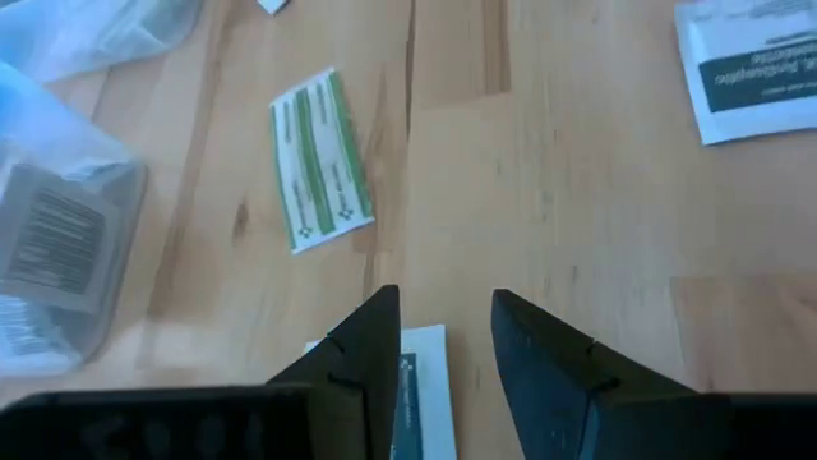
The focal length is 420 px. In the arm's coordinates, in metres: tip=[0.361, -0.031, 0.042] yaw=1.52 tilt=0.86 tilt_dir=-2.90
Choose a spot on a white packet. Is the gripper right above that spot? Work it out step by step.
White packet: at (747, 40)
Where the gripper would land: (475, 333)
Error right in the picture ≈ 0.102 m
Error up in the picture ≈ 0.088 m
Picture right, in the arm's axes = (cos(yaw), sin(yaw)) = (cos(1.52), sin(1.52)) = (0.051, 0.999)
Picture up, in the arm's axes = (-sin(yaw), cos(yaw)) = (-0.999, 0.051)
Move = error right × picture right + error up × picture up = 0.102 × (0.051, 0.999) + 0.088 × (-0.999, 0.051) = (-0.083, 0.106) m
Target = tip + move = (0.361, -0.031) + (-0.083, 0.106) = (0.278, 0.075) m
Length of the move = √((-0.083)² + 0.106²) = 0.135 m
Lined up (within 0.02 m)? 0.135 ≥ 0.02, so no
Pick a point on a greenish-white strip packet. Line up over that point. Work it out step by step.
Greenish-white strip packet: at (319, 170)
Where the gripper would land: (475, 333)
Error right in the picture ≈ -0.064 m
Error up in the picture ≈ 0.076 m
Picture right, in the arm's axes = (cos(yaw), sin(yaw)) = (cos(1.52), sin(1.52)) = (0.051, 0.999)
Picture up, in the arm's axes = (-sin(yaw), cos(yaw)) = (-0.999, 0.051)
Move = error right × picture right + error up × picture up = -0.064 × (0.051, 0.999) + 0.076 × (-0.999, 0.051) = (-0.079, -0.060) m
Target = tip + move = (0.361, -0.031) + (-0.079, -0.060) = (0.282, -0.091) m
Length of the move = √((-0.079)² + (-0.060)²) = 0.099 m
Lined up before the move (within 0.02 m)? 0.099 ≥ 0.02, so no
